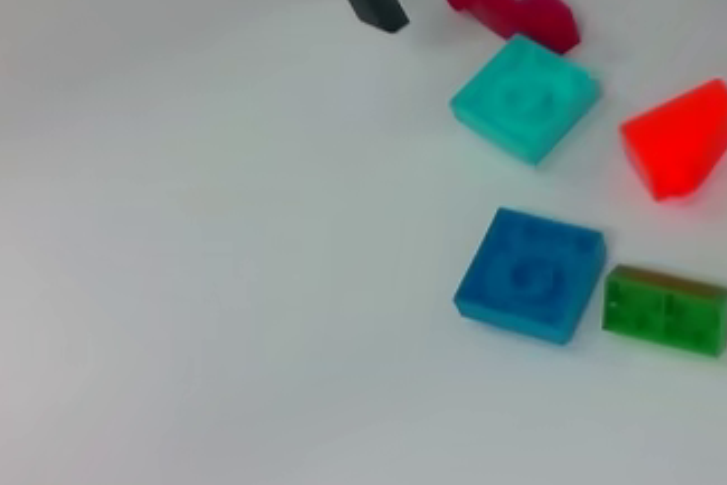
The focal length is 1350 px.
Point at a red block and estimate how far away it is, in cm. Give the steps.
Position in the image: (678, 139)
Opposite edges: (669, 101), (706, 178)
Span in pixels = √((706 - 669)² + (178 - 101)²) = 85 px
Actual span ≈ 2.4 cm
Distance from the camera = focal length · actual span / span in pixels = 1350 · 2.4 / 85 = 38.1 cm
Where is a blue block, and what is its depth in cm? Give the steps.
Position in the image: (533, 273)
Opposite edges: (476, 257), (591, 292)
Span in pixels = √((591 - 476)² + (292 - 257)²) = 120 px
Actual span ≈ 3.3 cm
Distance from the camera = focal length · actual span / span in pixels = 1350 · 3.3 / 120 = 37.1 cm
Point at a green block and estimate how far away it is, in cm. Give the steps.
Position in the image: (658, 307)
Opposite edges: (660, 342), (675, 277)
Span in pixels = √((675 - 660)² + (342 - 277)²) = 67 px
Actual span ≈ 1.7 cm
Distance from the camera = focal length · actual span / span in pixels = 1350 · 1.7 / 67 = 34.3 cm
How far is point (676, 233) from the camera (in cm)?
37.0
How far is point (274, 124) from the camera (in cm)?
43.1
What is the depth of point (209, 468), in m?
0.365
